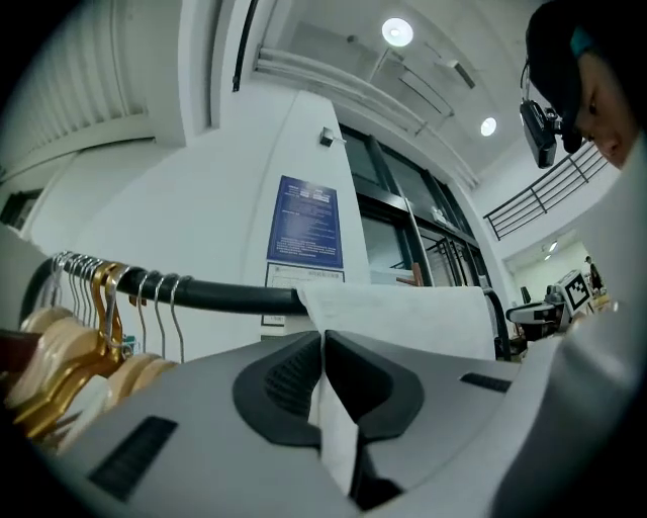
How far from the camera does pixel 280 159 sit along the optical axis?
76.2 centimetres

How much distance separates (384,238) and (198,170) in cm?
157.1

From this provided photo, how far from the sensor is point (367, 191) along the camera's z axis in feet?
4.491

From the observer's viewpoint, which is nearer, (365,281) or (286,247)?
(286,247)

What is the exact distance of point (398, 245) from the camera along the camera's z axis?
154.7 cm

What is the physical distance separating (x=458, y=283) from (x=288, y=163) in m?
2.272

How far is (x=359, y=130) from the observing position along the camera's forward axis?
230.6 centimetres

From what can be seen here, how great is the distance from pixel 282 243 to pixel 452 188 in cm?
470.9

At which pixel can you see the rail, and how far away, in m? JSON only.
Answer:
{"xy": [222, 296], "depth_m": 0.113}

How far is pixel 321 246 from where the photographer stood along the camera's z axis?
0.624 m

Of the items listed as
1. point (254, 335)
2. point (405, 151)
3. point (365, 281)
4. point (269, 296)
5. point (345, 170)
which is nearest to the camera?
point (269, 296)

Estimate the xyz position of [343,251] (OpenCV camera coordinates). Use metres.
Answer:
(0.094, -0.023, 0.656)

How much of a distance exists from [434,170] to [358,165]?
251.9 cm

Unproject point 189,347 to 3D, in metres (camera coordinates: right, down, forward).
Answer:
(-0.389, 0.268, 0.327)

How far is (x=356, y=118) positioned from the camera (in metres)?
2.114

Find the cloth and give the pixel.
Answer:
(404, 314)

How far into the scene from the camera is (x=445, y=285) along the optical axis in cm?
150.2

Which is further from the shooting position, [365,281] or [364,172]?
[364,172]

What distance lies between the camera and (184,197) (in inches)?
19.47
